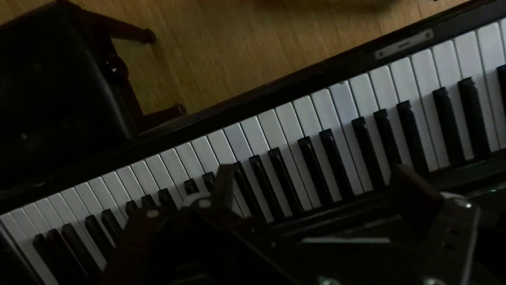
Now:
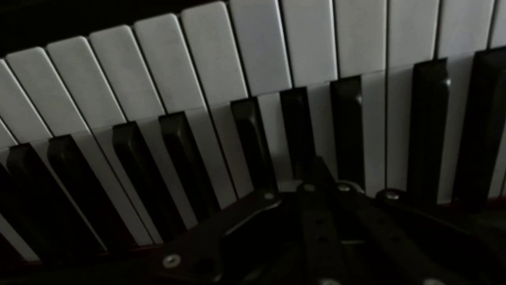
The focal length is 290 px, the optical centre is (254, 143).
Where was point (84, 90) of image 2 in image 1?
[174, 171]
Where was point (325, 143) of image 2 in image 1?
[273, 179]
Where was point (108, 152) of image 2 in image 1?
[183, 196]
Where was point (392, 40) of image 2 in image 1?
[285, 135]
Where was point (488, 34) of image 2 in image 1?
[320, 128]
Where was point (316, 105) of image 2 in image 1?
[264, 163]
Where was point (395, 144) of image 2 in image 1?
[303, 175]
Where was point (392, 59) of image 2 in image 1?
[288, 142]
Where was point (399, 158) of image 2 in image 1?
[307, 181]
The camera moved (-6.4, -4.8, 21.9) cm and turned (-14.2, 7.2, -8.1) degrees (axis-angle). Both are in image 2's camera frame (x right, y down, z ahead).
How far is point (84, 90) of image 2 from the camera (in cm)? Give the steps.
Same point in image 1: (174, 171)
Lens distortion: small
With the camera's turn undone = (174, 171) rotated by (14.2, -7.2, 8.1) degrees = (134, 83)
Disparity in x = 134 - 84 = 50 px
Pixels from centre = 134 - 254 = -120 px
Depth = (focal length * move right - pixels from centre * move ahead) / disparity = (290 * (-6.4) - (-120) * 21.9) / 50 = (-1856 - (-2628)) / 50 = 772 / 50 = 15.4 cm
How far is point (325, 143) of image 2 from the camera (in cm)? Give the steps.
Same point in image 1: (273, 179)
Lens distortion: small
With the camera's turn undone = (273, 179) rotated by (14.2, -7.2, 8.1) degrees = (236, 107)
Disparity in x = 236 - 325 = -89 px
Pixels from centre = 236 - 254 = -18 px
Depth = (focal length * move right - pixels from centre * move ahead) / disparity = (290 * (-6.4) - (-18) * 21.9) / (-89) = (-1856 - (-394.2)) / (-89) = -1461.8 / (-89) = 16.4 cm
